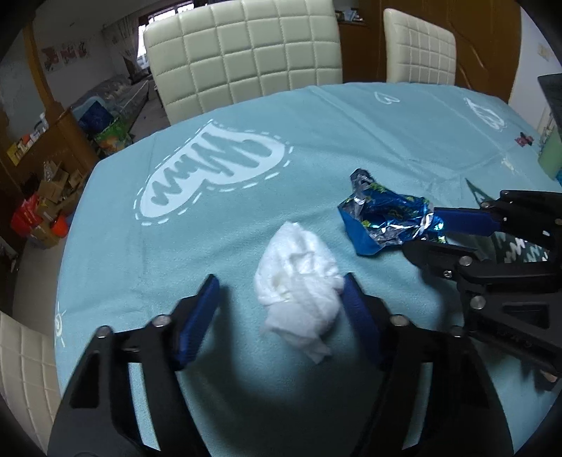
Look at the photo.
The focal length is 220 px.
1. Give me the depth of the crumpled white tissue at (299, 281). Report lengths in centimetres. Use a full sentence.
In this image, the depth of the crumpled white tissue at (299, 281) is roughly 10 cm.
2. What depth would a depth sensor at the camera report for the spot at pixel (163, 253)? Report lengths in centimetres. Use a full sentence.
In this image, the depth of the spot at pixel (163, 253) is roughly 15 cm.
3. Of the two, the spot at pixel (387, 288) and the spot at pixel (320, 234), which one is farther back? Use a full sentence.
Of the pair the spot at pixel (387, 288) and the spot at pixel (320, 234), the one farther out is the spot at pixel (320, 234).
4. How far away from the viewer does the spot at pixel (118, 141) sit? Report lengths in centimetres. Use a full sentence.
The spot at pixel (118, 141) lies at roughly 165 cm from the camera.
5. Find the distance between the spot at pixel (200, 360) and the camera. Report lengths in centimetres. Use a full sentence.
The camera sees the spot at pixel (200, 360) at a depth of 10 cm.
